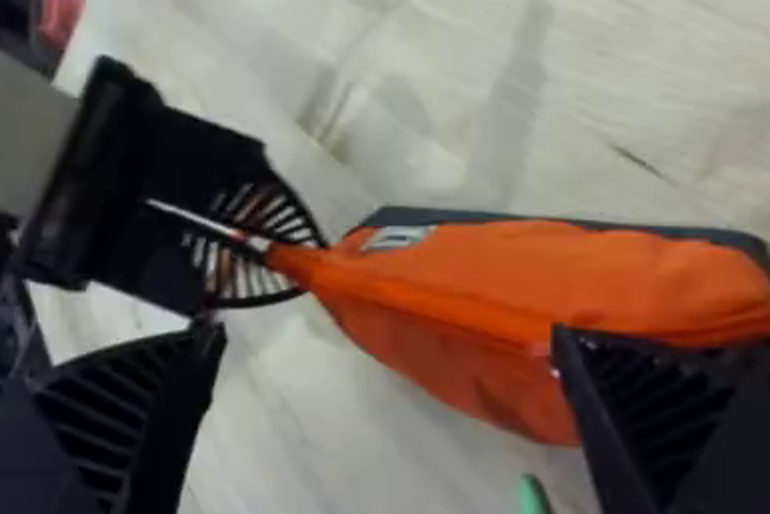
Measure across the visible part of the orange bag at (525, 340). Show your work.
True size ≈ 8.4 cm
Endpoints: (515, 430), (540, 220)
Apparent size = √((540 - 515)² + (430 - 220)²) = 211 px
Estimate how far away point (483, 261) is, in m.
0.272
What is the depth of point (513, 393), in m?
0.257
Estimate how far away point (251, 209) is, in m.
0.342
